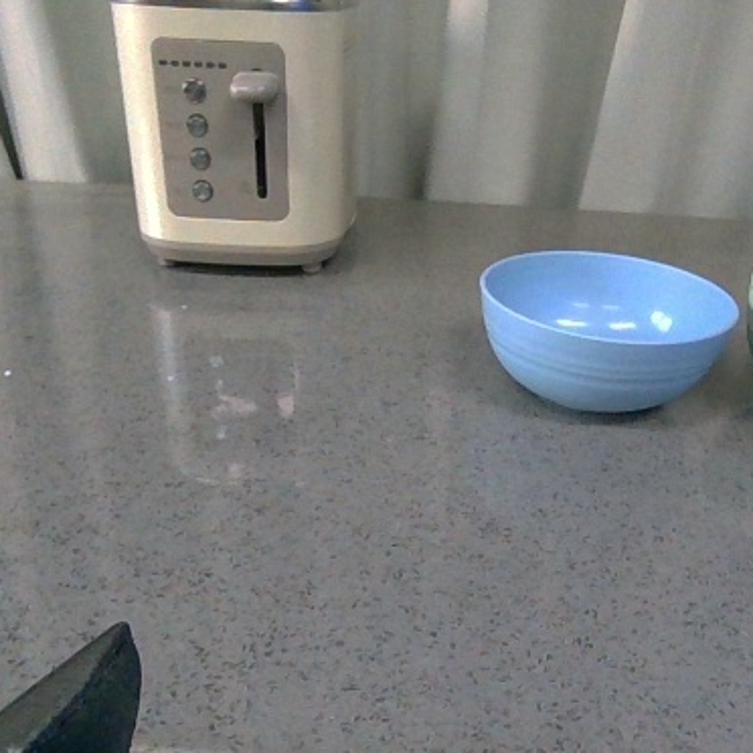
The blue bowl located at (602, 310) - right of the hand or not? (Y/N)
Y.
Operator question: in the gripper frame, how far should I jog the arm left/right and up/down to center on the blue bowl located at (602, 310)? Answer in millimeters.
Right 116 mm; down 79 mm.
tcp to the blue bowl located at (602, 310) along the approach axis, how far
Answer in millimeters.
Approximately 387 mm.
